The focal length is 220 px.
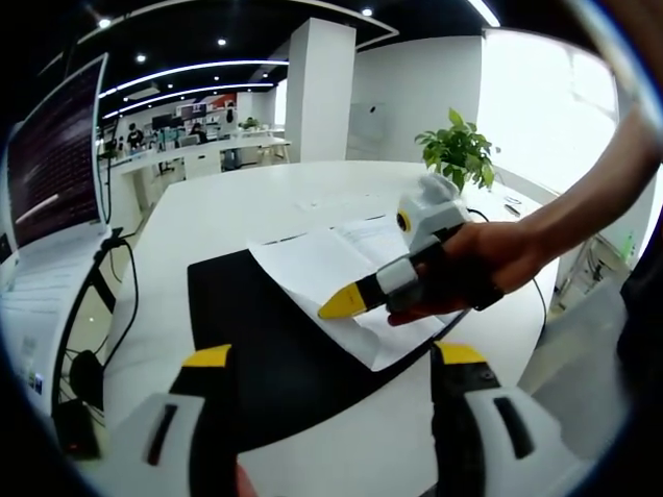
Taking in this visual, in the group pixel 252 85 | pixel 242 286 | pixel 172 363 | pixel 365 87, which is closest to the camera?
pixel 172 363

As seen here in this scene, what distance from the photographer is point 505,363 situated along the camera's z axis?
0.652 ft

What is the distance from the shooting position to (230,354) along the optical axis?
95 millimetres

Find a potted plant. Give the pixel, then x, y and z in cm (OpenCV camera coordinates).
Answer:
(457, 154), at (53.0, -39.7, 75.8)

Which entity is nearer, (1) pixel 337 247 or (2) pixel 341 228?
(1) pixel 337 247

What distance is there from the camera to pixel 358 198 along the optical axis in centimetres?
66.1

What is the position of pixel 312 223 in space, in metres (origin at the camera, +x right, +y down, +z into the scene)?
(-0.044, -0.057, 0.500)

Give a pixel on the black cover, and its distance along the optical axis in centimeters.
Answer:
(259, 332), 24.5 centimeters

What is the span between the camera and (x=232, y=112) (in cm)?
347.9

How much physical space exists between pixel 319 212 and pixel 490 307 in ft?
1.459

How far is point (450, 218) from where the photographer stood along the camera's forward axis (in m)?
0.200

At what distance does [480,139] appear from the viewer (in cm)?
70.9

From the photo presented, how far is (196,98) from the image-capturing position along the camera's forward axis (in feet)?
15.611

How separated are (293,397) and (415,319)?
0.495ft

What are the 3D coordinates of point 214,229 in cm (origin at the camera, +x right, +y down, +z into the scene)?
(-27.0, -4.3, 45.3)

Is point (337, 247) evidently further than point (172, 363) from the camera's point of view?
Yes

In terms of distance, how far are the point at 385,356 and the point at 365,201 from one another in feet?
1.635

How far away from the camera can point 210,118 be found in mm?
3703

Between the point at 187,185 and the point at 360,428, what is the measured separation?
979 mm
